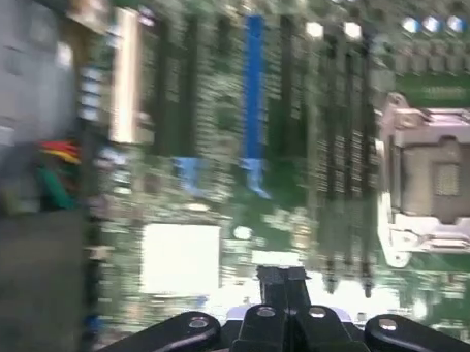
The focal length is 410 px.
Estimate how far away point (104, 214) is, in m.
0.263
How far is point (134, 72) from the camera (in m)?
0.265
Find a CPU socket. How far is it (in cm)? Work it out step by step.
Position in the image: (450, 194)
Edge pixels: (451, 108), (451, 252)
Size in pixels = 252 − 108 = 144 px
Actual size ≈ 8.3 cm
Depth = focal length × actual size / size in pixels = 410 × 8.3 / 144 = 23.6 cm
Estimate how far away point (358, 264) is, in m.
0.242
